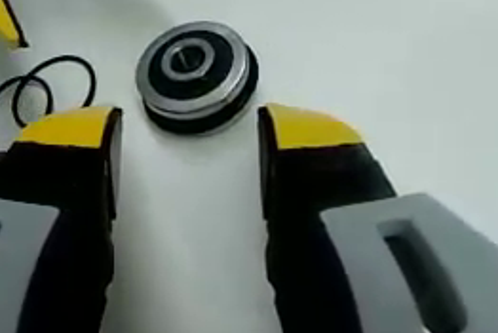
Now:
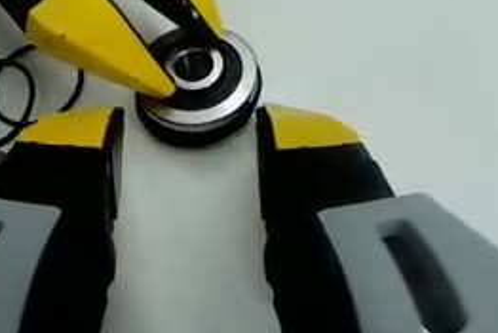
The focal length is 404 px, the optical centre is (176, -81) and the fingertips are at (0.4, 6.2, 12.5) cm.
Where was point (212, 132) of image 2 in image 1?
[208, 119]
